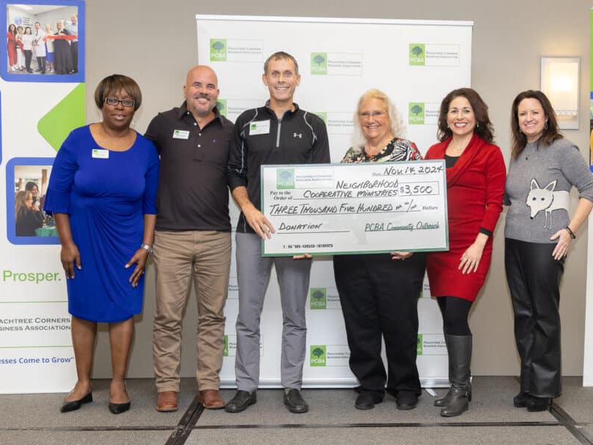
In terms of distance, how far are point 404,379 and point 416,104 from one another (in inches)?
61.7

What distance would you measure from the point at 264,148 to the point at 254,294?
76 cm

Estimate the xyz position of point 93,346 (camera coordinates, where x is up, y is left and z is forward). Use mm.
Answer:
(-664, 1081, 3144)

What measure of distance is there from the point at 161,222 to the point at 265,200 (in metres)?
0.56

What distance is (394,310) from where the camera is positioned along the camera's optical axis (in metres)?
2.89

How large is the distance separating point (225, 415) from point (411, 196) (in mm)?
1454

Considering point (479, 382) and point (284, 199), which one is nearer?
point (284, 199)

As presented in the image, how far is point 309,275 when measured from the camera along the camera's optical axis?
3.13m

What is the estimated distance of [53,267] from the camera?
3.41m

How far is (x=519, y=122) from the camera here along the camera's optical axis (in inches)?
114

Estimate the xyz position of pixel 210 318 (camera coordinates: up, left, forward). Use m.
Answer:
(-0.51, 0.46, 3.09)

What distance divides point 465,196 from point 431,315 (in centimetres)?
93

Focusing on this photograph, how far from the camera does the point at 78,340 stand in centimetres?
307

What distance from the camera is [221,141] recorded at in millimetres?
3012

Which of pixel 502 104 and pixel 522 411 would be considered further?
pixel 502 104

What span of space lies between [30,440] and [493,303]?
9.14 ft

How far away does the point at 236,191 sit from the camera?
2955mm

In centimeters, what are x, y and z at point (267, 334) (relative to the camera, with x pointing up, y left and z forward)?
(-66, 17, 344)

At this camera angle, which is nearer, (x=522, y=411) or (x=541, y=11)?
(x=522, y=411)

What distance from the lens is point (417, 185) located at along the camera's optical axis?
2828 millimetres

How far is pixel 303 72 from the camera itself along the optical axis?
3.36 meters
